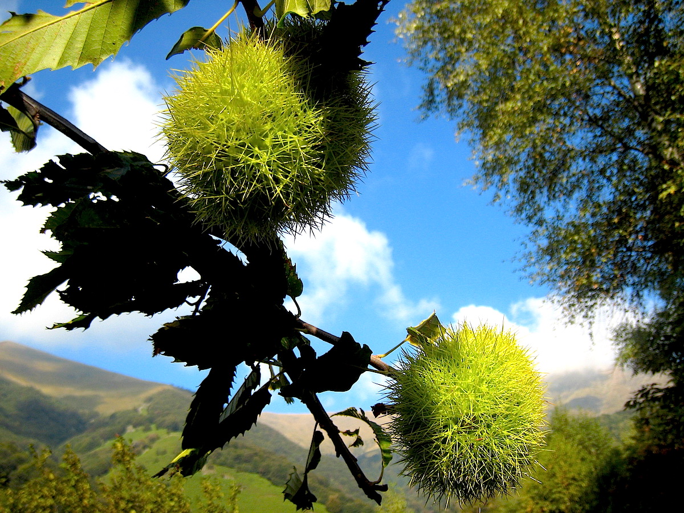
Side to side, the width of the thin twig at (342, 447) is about 5 millimeters.
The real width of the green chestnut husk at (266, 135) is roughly 73 millimeters.
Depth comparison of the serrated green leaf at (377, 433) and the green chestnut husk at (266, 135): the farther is the serrated green leaf.
